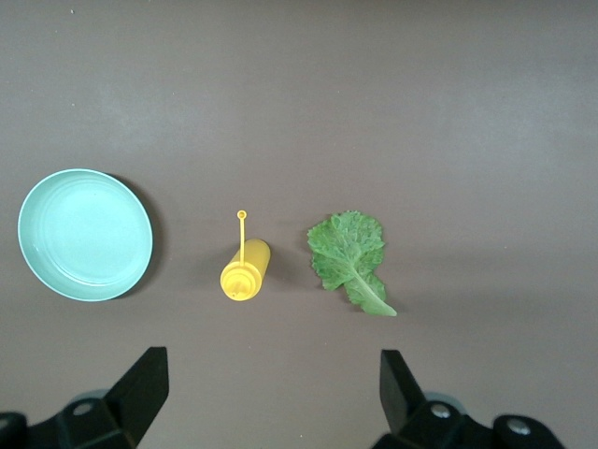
> What's the distance to the surface at (545, 87) from the camera position?
1. 31.5 cm
2. 51.0 cm
3. 19.4 cm
2. 51.0 cm
> If I drew a straight line from the surface at (458, 88) to the surface at (500, 307), how long would it be?
1. 33.7 cm
2. 16.4 cm
3. 69.4 cm
4. 142.8 cm
1. 33.7 cm
> distance camera the surface at (458, 88)
1. 32.7 cm
2. 51.2 cm
2. 51.2 cm
> Distance of the surface at (318, 46) from the lens?
1. 25.2 cm
2. 50.6 cm
2. 50.6 cm
